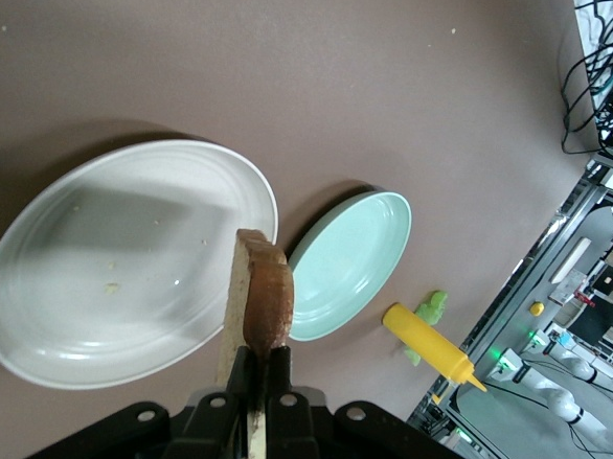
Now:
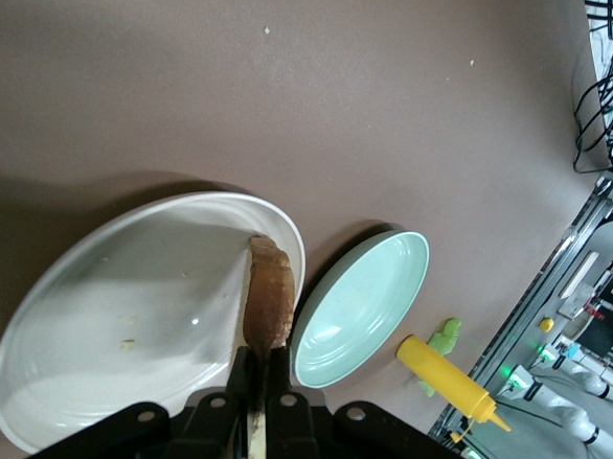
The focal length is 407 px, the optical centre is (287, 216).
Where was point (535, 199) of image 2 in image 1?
[522, 176]
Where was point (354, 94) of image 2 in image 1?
[336, 53]
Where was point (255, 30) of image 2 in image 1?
out of view
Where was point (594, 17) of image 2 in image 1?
out of view
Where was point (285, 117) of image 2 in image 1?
[270, 71]
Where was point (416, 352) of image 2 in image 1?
[402, 319]
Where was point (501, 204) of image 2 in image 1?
[487, 178]
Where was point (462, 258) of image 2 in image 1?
[448, 230]
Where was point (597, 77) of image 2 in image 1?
[585, 55]
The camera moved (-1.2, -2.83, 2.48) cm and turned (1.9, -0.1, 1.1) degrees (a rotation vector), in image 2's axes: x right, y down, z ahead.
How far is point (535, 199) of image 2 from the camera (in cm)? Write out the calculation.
Same point in image 1: (522, 176)
Lens distortion: small
Corrected for the turn = (522, 176) rotated by (-1.9, 0.1, -1.1) degrees = (522, 185)
Parallax in y = 185 - 199 = -14 px
Pixels from centre = 185 - 216 = -31 px
Depth = (focal length · move down - pixels from centre · move ahead) / parallax = (407 · (-2.83) - (-31) · 2.48) / (-14) = (-1151.81 - (-76.88)) / (-14) = -1074.93 / (-14) = 76.8 cm
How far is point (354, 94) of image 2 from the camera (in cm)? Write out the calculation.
Same point in image 1: (336, 53)
Lens distortion: small
Corrected for the turn = (336, 53) rotated by (-1.9, 0.1, -1.1) degrees = (333, 68)
Parallax in y = 68 - 94 = -26 px
Pixels from centre = 68 - 216 = -148 px
Depth = (focal length · move down - pixels from centre · move ahead) / parallax = (407 · (-2.83) - (-148) · 2.48) / (-26) = (-1151.81 - (-367.04)) / (-26) = -784.77 / (-26) = 30.2 cm
